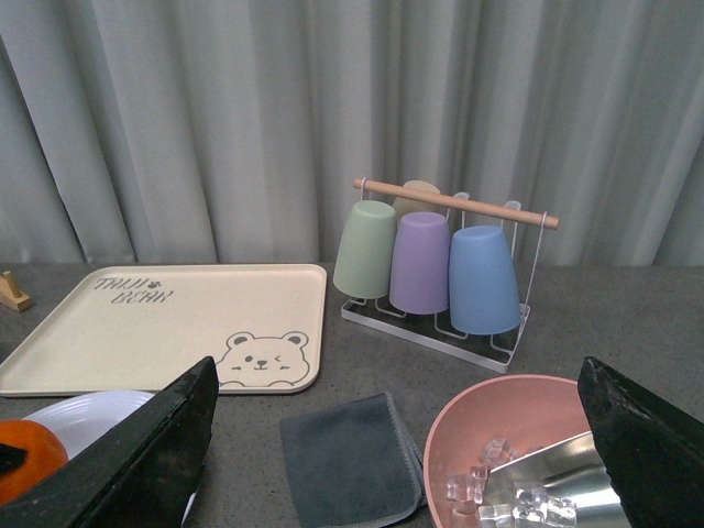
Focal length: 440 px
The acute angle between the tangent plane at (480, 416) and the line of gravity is 13 degrees.
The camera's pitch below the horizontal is 30 degrees.
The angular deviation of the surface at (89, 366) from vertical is 89 degrees.
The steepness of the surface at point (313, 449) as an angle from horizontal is 3 degrees.
